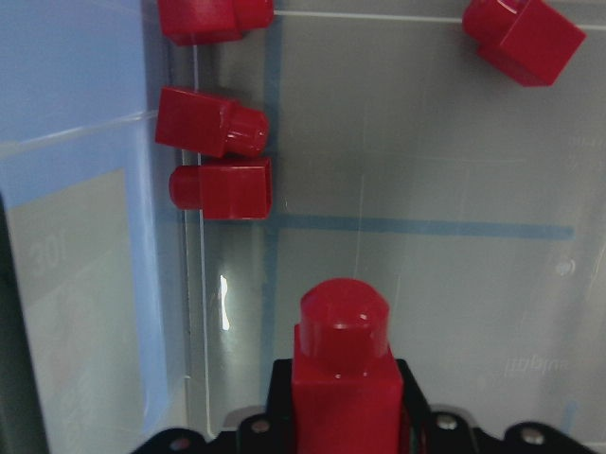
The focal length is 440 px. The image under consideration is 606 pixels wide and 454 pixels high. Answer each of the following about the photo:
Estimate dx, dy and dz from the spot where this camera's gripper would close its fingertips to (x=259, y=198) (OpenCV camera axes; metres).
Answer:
(-0.038, -0.075, 0.085)

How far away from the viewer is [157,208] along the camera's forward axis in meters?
0.26

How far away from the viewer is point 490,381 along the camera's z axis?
332 mm

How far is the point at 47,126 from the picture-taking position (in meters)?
0.16

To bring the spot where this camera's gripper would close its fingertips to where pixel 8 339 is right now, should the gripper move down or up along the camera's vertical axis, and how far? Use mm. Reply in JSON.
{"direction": "up", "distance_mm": 24}

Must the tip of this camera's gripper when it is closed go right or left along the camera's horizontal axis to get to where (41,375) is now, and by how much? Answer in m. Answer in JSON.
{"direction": "left", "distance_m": 0.105}

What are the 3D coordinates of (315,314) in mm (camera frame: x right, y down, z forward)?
(3, 24, 125)

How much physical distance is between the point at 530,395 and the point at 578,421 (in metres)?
0.05

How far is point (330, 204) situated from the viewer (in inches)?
11.29

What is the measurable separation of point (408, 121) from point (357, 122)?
3.2 centimetres

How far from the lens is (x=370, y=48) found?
257 mm

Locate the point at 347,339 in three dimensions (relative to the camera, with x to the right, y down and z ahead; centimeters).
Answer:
(1.1, 3.0, 12.0)

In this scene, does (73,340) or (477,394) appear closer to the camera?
(73,340)

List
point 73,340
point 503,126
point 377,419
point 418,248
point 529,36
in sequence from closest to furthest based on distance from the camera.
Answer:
point 377,419, point 73,340, point 529,36, point 503,126, point 418,248

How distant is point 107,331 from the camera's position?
0.20m

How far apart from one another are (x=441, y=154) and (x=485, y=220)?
55 millimetres

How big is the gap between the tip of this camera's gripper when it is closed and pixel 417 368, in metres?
0.19

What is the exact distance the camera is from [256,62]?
0.26m

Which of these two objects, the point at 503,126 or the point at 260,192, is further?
the point at 503,126

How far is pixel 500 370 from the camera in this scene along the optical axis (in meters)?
0.33

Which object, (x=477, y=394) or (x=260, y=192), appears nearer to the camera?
(x=260, y=192)

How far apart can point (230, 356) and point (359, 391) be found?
0.22 m

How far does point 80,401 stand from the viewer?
181 mm

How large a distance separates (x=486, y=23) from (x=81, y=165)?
0.688 feet

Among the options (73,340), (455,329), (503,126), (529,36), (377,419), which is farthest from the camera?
(455,329)

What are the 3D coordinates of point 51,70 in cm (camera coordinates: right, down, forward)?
(-9.2, -5.7, 15.8)

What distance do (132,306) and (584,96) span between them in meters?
0.29
